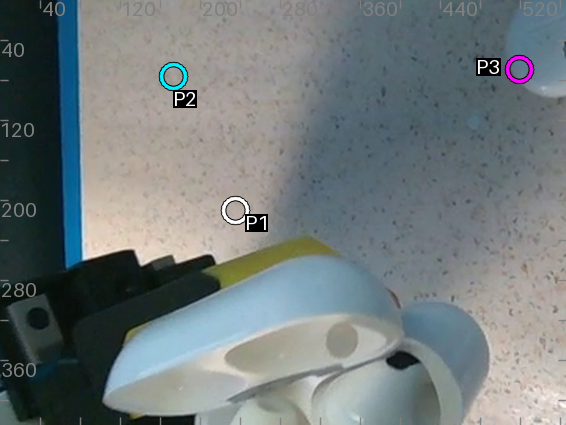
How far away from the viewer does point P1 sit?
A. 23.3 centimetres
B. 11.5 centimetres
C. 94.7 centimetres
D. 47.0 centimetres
D

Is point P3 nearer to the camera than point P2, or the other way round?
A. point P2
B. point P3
B

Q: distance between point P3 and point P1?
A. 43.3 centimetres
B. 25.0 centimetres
B

